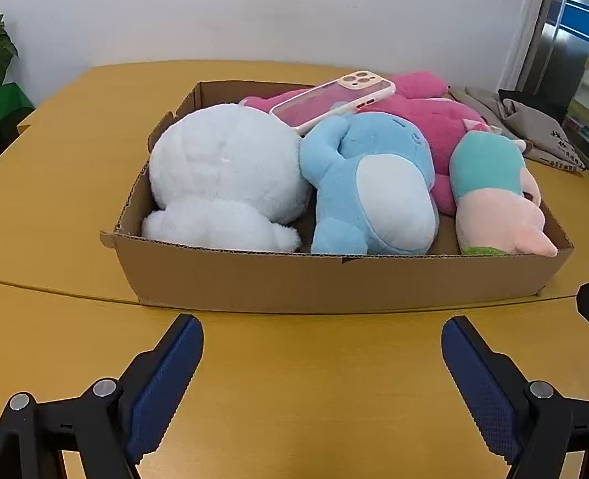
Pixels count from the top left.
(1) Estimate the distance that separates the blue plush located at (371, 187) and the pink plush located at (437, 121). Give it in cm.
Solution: around 20.3cm
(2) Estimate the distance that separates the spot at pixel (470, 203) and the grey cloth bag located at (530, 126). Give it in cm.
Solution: around 53.1cm
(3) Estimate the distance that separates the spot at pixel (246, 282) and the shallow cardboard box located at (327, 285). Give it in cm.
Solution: around 6.3cm
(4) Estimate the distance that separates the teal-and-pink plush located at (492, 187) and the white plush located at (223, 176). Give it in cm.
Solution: around 27.0cm
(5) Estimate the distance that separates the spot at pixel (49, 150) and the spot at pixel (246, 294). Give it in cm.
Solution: around 48.1cm
